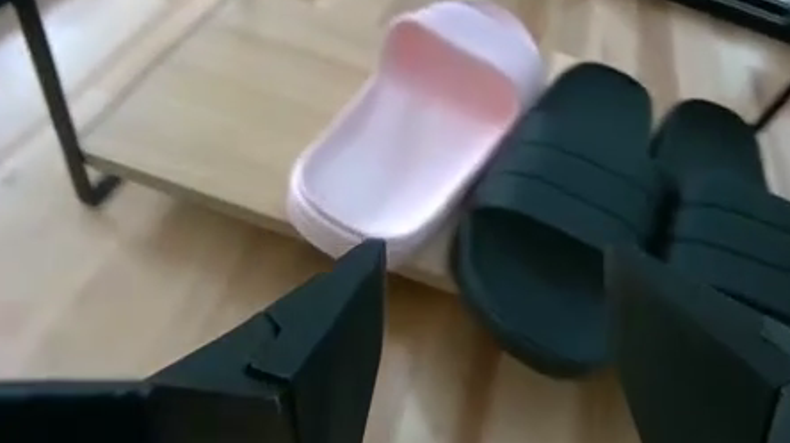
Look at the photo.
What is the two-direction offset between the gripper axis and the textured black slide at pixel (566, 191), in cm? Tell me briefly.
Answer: You'd move 4.9 cm right and 5.6 cm down.
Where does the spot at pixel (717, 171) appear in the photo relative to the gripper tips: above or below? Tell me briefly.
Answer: In the photo, the spot at pixel (717, 171) is above the gripper tips.
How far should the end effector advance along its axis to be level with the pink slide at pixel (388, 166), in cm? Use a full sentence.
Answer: The pink slide at pixel (388, 166) lies ahead of the gripper tips, along the gripper axis, by 20.7 cm.
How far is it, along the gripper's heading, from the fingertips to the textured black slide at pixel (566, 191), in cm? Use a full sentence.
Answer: The remaining forward travel before the fingers are even with the textured black slide at pixel (566, 191) is 18.0 cm.
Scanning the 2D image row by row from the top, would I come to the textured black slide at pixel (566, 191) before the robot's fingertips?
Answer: Yes.
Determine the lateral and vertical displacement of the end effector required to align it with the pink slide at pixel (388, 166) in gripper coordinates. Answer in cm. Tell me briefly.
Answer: Shift 4.5 cm left and 5.2 cm down.
